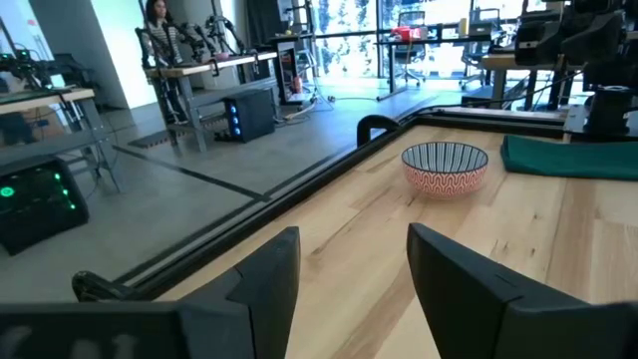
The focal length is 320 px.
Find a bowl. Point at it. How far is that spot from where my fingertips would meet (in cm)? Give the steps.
Where the fingertips would meet: pixel (352, 239), depth ≈ 11.0 cm
Bowl: pixel (444, 178), depth ≈ 44.1 cm
Forward = object depth − fingertip depth = 44.1 − 11.0 = 33.1 cm
Right of the fingertips ≈ 15.6 cm
Down from the fingertips ≈ -2.6 cm
Straight-line distance = √(forward² + right² + down²) = √(33.1² + 15.6² + (-2.6)²) = 36.7 cm
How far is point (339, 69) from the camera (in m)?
4.809
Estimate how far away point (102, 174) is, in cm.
287.4
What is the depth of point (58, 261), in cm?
184.6
